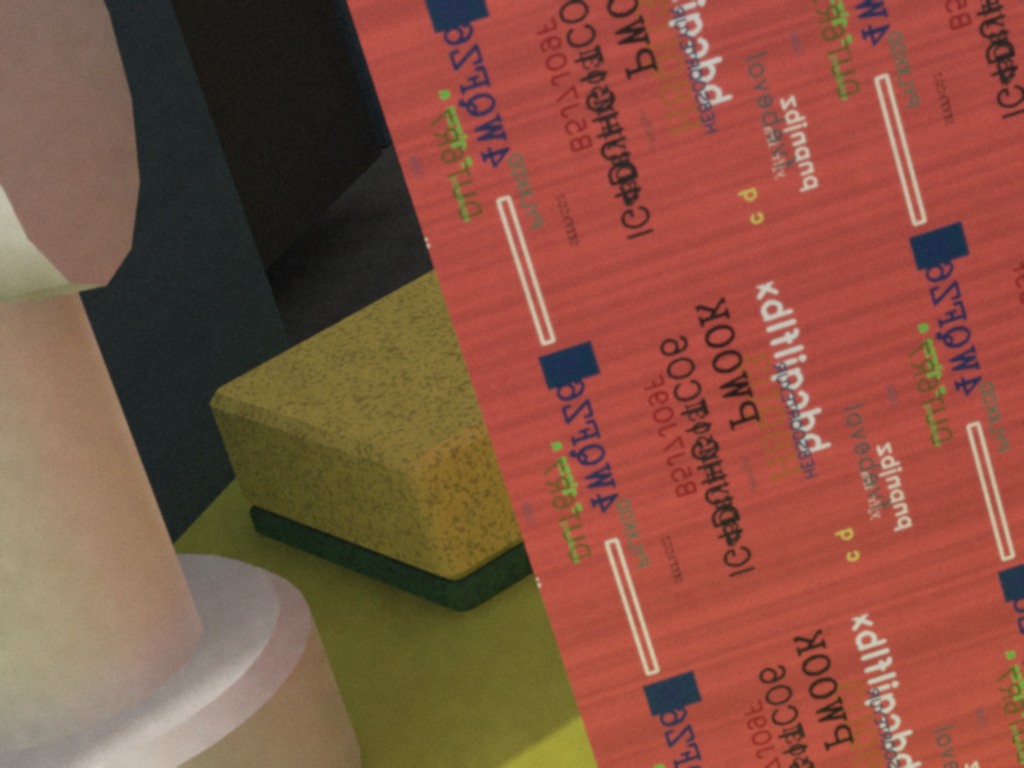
(1) What depth does the camera see the spot at pixel <406, 239> at?
A: 30.8 in B: 61.4 in
Solution: A
(2) distance camera the spot at pixel <509, 461>
A: 26.3 in B: 18.5 in
Solution: B
(3) Which is farther out, the spot at pixel <179, 499> or the spot at pixel <912, 164>?
A: the spot at pixel <179, 499> B: the spot at pixel <912, 164>
Solution: A
